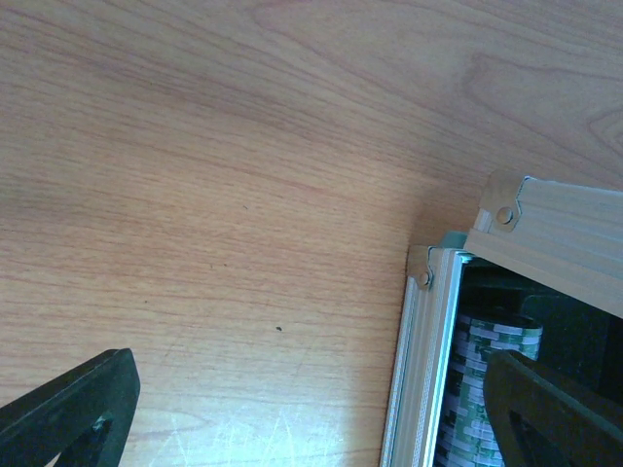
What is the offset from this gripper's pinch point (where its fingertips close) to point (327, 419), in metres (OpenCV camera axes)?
(0.008, 0.051, 0.080)

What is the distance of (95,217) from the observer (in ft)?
0.442

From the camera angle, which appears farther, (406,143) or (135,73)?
(406,143)

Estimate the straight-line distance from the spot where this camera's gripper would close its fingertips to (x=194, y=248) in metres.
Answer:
0.075

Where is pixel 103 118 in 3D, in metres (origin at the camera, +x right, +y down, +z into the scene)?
(-0.072, -0.041, 0.133)

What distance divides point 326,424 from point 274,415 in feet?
0.086

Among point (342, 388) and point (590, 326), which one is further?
point (590, 326)

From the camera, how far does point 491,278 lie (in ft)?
0.533

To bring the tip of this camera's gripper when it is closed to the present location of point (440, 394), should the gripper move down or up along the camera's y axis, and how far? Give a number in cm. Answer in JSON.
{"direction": "down", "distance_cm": 3.1}

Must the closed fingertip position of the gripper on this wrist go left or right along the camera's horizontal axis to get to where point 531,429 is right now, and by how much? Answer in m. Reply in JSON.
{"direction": "right", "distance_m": 0.047}

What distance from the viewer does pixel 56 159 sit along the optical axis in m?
0.129

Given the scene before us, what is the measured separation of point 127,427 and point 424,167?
15.6cm

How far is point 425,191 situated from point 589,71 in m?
0.131

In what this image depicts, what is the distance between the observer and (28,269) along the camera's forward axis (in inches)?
5.07

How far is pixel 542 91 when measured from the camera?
204mm

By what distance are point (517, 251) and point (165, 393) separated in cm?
14.2

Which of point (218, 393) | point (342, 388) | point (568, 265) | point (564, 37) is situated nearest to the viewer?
point (568, 265)

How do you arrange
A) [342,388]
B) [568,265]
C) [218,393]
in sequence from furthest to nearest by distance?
[342,388]
[218,393]
[568,265]

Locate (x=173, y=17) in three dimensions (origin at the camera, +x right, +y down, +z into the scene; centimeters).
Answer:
(-4.9, -8.0, 13.8)

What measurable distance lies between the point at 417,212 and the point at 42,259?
15.4 centimetres

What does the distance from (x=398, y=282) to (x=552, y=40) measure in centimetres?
15.7

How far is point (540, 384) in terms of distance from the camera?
0.240ft

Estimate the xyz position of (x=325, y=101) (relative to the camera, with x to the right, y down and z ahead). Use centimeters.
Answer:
(0.8, -5.7, 16.1)

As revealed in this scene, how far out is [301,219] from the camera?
0.532 ft

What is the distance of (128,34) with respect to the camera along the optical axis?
0.133 meters

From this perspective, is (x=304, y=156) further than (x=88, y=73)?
Yes

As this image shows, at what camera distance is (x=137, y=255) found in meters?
0.141
